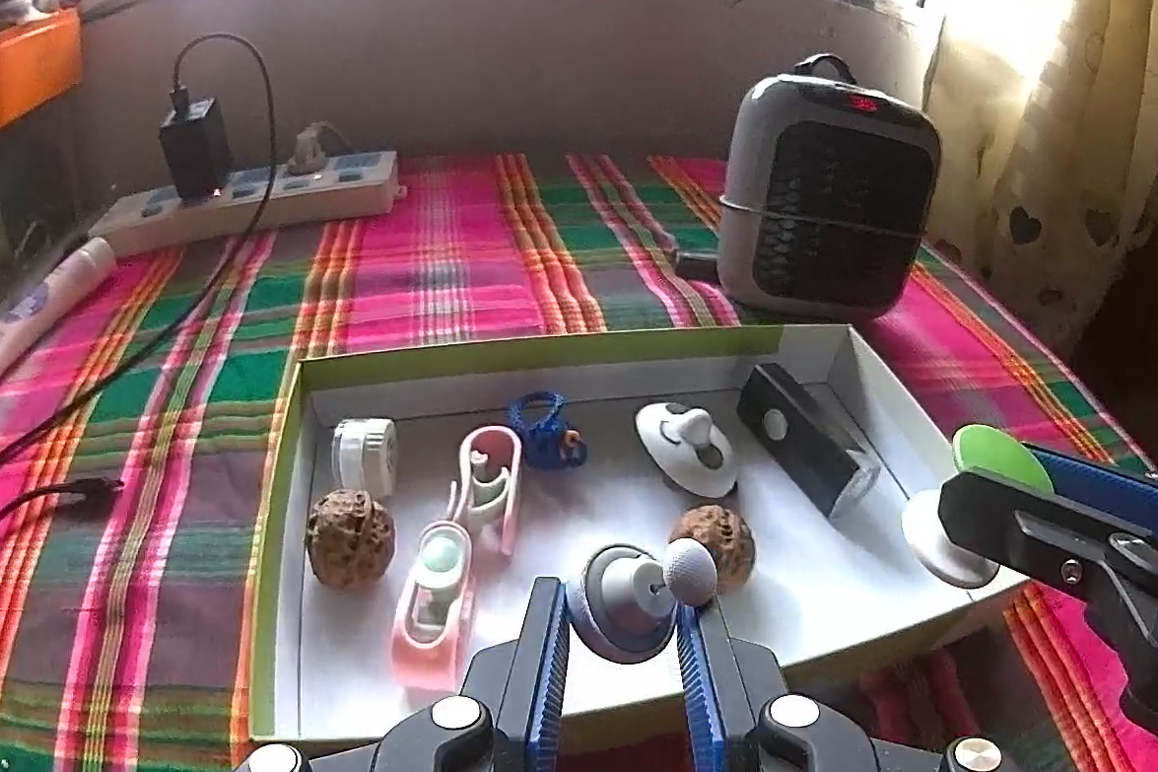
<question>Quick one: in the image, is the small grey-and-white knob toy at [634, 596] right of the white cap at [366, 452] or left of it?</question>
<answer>right</answer>
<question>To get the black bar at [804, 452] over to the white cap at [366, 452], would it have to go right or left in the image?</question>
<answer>left</answer>
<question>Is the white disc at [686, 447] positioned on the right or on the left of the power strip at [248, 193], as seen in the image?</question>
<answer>right</answer>
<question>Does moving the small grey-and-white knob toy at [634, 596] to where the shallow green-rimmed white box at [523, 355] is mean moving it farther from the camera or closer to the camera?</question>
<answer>farther</answer>
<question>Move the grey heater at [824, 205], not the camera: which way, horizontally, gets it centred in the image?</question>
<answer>left</answer>
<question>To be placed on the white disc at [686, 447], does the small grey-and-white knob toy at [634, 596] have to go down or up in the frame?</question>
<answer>up</answer>
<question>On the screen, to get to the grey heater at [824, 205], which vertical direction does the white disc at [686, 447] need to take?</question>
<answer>up</answer>
